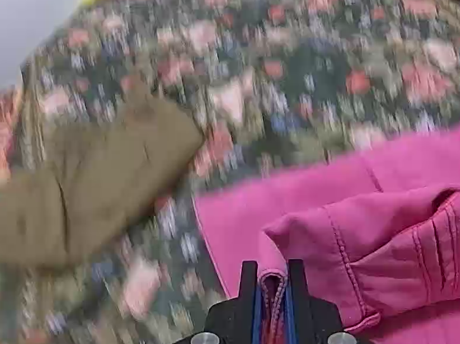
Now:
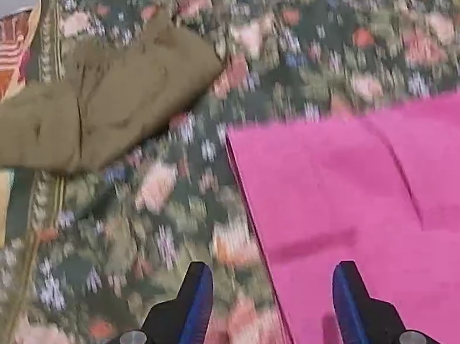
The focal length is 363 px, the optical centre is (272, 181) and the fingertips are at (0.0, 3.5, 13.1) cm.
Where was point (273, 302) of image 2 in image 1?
out of view
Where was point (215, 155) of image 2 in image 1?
[197, 254]
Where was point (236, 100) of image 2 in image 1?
[219, 182]
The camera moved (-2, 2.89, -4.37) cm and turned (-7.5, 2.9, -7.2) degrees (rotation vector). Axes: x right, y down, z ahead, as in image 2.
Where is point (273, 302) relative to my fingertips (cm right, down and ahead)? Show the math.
Same point in image 1: out of view, so can't triangulate
Depth by eye ≈ 18.8 cm
Right of the camera ≈ 0.1 cm
Down from the camera ≈ 6.5 cm
From the fingertips = (right, down, depth) − fingertips = (0.1, 6.5, 18.8) − (0.0, 3.5, 13.1) = (0.1, 3.0, 5.7) cm
Between the fingers? no
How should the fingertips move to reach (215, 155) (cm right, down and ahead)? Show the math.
Same point in image 1: (197, 254)
Lens distortion: small
With the camera's turn undone = (197, 254) rotated by (7.5, -2.9, 7.2) degrees = (173, 195)
Disparity in x = 173 − 215 = -42 px
Pixels from centre = 173 − 272 = -99 px
Depth = (focal length × move right − pixels from centre × move ahead) / disparity = (363 × (-2) − (-99) × (-4.37)) / (-42) = (-726 − 432.63) / (-42) = -1158.63 / (-42) = 27.6 cm
Right of the camera = (x − centre x) × depth / focal length = (215 − 272) × 27.6 / 363 = -4.3 cm
Down from the camera = (y − centre y) × depth / focal length = (155 − 181) × 27.6 / 363 = -2.0 cm
From the fingertips = (right, down, depth) − fingertips = (-4.3, -2.0, 27.6) − (0.0, 3.5, 13.1) = (-4.3, -5.5, 14.5) cm
Between the fingers? no
